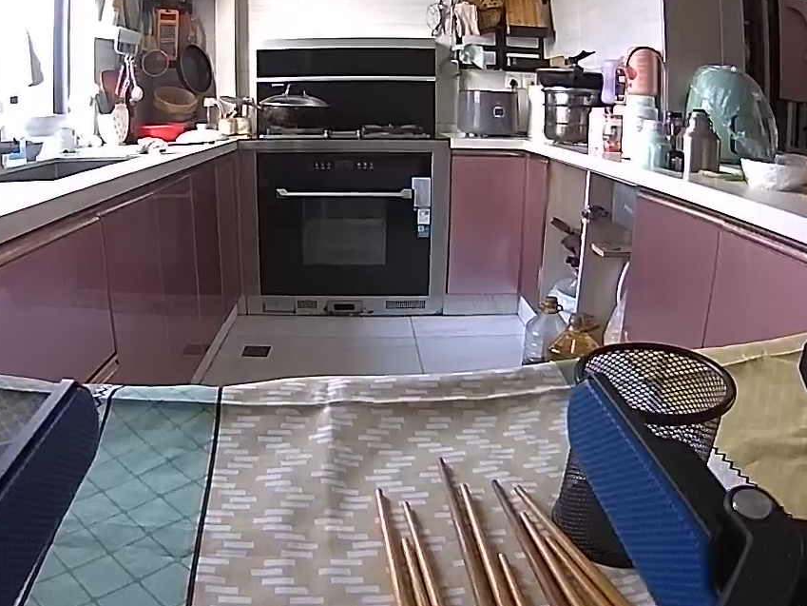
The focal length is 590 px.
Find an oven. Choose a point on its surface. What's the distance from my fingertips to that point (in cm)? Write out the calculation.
Where the fingertips would meet: at (330, 369), depth ≈ 13.1 cm
Oven: at (352, 221), depth ≈ 250.3 cm
Ahead = object depth - fingertip depth = 250.3 - 13.1 = 237.2 cm
Right of the fingertips ≈ 8.6 cm
Down from the fingertips ≈ -1.5 cm
Distance = √(ahead² + right² + down²) = √(237.2² + 8.6² + (-1.5)²) = 237.4 cm
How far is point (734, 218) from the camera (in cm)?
92.1
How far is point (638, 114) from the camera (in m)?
1.721
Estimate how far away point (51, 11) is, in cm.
211.6
